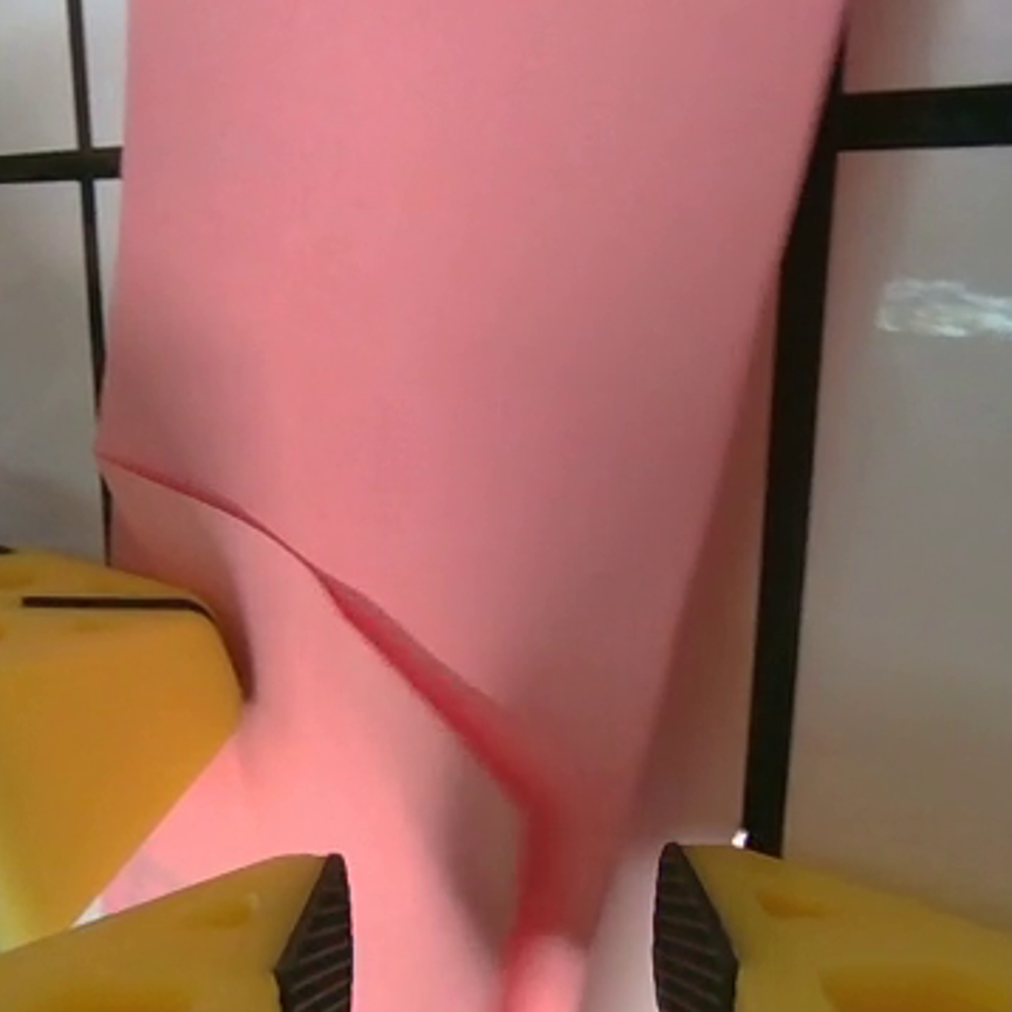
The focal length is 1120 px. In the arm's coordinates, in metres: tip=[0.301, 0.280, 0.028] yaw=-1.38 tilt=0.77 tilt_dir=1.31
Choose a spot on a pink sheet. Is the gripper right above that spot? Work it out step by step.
Pink sheet: pixel (476, 72)
Spot straight below the gripper: (606, 845)
Error right in the image ≈ -0.012 m
Error up in the image ≈ 0.071 m
Image right, in the arm's axes = (cos(yaw), sin(yaw)) = (cos(-1.38), sin(-1.38)) = (0.190, -0.982)
Image up, in the arm's axes = (-sin(yaw), cos(yaw)) = (0.982, 0.190)
Move = error right × image right + error up × image up = -0.012 × (0.190, -0.982) + 0.071 × (0.982, 0.190) = (0.067, 0.025) m
Target = tip + move = (0.301, 0.280) + (0.067, 0.025) = (0.368, 0.305) m
Length of the move = √(0.067² + 0.025²) = 0.072 m
Lined up (within 0.02 m)? 0.072 ≥ 0.02, so no
